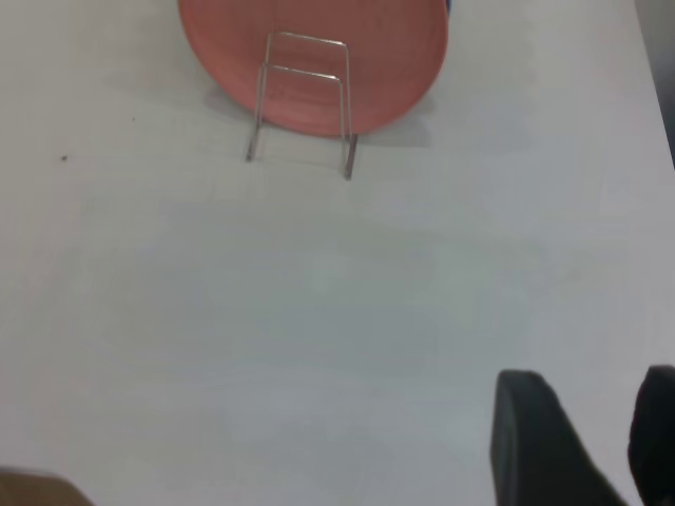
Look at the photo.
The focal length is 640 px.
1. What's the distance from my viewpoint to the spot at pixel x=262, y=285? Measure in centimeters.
roughly 48.0cm
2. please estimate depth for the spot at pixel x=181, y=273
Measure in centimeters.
roughly 48.1cm
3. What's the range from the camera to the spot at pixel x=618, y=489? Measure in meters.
roughly 0.422m
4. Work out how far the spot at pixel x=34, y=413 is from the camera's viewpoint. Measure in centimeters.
roughly 42.2cm
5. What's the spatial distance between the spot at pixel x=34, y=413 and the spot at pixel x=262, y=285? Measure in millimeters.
roughly 173mm
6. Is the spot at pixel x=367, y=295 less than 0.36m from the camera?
no
